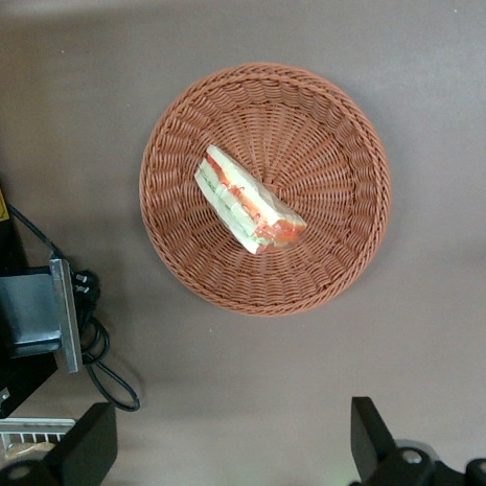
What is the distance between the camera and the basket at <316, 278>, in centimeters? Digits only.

52.5

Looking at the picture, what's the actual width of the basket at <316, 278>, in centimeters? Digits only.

29.2

